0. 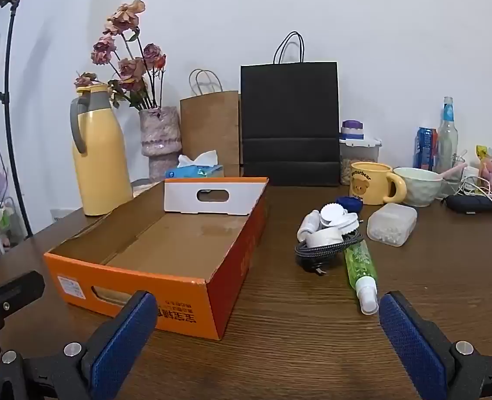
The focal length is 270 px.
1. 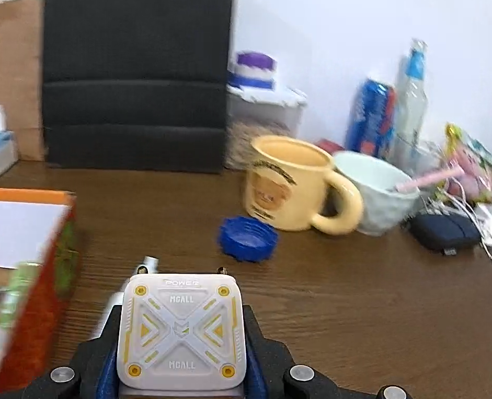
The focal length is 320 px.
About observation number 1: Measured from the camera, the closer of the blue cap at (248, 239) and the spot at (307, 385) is the spot at (307, 385).
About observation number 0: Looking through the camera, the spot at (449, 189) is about 48.9 centimetres away.
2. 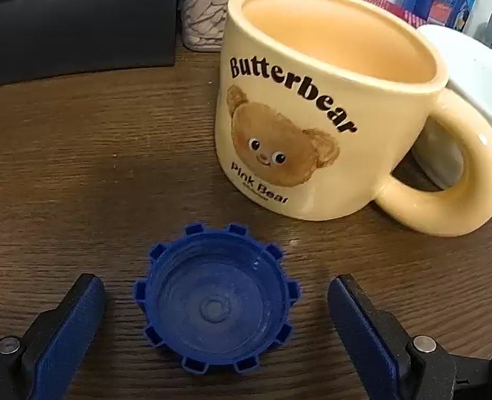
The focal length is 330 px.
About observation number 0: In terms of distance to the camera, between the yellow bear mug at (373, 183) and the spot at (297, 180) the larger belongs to the spot at (297, 180).
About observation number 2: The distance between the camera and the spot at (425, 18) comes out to 27.0 centimetres.
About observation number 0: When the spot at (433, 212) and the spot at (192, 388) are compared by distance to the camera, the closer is the spot at (192, 388).
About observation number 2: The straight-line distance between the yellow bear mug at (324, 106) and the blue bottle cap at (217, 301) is 7.7 centimetres.
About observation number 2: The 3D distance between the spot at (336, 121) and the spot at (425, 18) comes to 28.3 centimetres.
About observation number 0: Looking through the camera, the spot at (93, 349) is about 6.2 centimetres away.
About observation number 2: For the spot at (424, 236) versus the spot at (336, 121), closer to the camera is the spot at (336, 121).
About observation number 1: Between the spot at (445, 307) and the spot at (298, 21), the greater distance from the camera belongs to the spot at (298, 21).
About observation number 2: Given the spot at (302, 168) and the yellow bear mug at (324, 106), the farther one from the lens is the spot at (302, 168).
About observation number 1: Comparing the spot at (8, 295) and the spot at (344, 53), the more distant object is the spot at (344, 53).
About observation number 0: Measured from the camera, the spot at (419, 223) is 41.4 centimetres away.
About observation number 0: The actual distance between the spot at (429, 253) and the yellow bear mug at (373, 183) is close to 22.0 centimetres.
